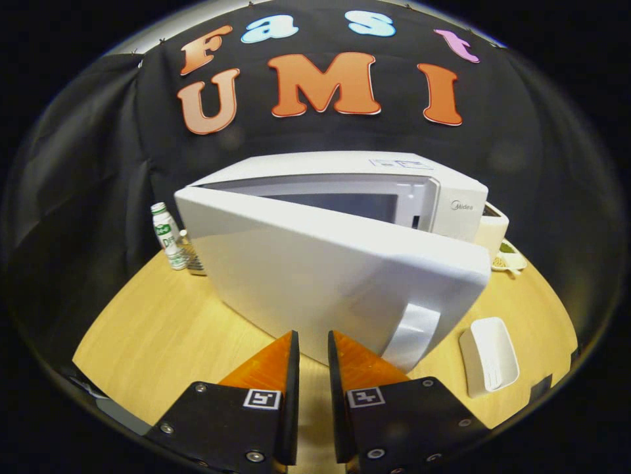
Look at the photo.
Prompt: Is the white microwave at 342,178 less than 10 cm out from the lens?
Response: nope

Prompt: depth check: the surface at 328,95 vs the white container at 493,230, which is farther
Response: Farther: the surface at 328,95

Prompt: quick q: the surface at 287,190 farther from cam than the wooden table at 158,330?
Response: nope

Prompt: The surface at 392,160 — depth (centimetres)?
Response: 32.9 cm, roughly.

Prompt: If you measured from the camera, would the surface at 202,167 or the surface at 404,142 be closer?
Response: The surface at 404,142 is closer to the camera.

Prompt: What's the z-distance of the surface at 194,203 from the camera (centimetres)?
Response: It's 21.4 cm away.

